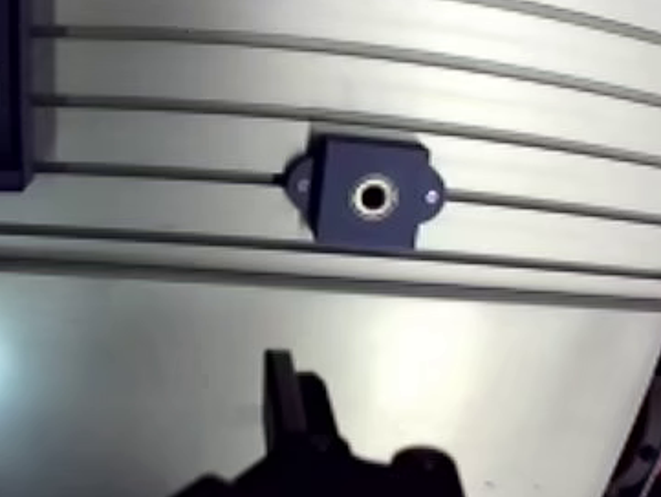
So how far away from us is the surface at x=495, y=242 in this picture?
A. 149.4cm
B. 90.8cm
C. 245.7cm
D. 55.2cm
D
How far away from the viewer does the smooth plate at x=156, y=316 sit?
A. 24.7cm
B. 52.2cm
B
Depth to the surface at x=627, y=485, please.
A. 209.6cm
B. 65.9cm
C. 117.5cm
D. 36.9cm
B
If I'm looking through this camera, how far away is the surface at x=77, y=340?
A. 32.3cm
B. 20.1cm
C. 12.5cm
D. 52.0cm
D
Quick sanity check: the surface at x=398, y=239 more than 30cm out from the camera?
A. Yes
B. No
A
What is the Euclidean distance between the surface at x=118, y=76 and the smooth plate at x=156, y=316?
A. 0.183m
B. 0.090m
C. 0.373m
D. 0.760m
A
